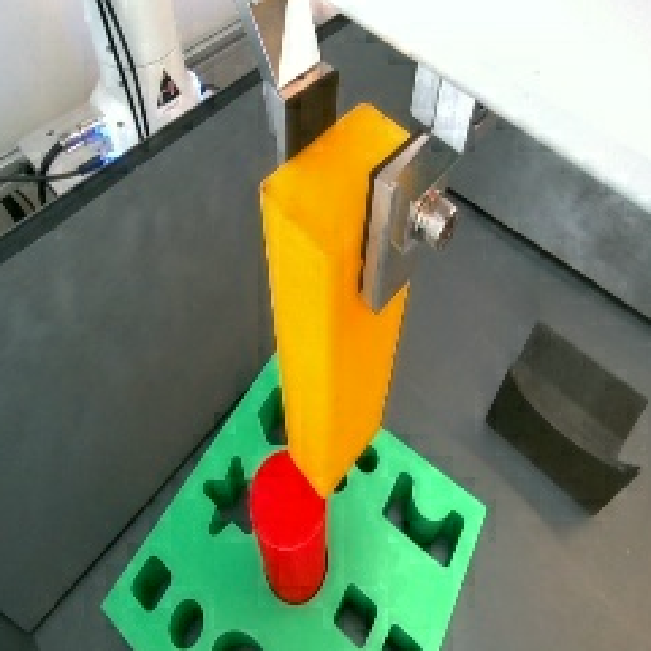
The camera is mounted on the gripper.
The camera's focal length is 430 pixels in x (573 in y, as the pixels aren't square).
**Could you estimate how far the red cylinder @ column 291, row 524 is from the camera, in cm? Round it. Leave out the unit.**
26

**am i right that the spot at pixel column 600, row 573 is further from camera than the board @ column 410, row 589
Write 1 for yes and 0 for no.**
1

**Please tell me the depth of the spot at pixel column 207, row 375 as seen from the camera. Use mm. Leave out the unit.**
448

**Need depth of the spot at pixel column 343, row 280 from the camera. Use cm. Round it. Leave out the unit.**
14

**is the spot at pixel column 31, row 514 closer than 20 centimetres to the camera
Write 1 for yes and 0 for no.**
0

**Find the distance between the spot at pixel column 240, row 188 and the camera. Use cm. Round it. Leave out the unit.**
47

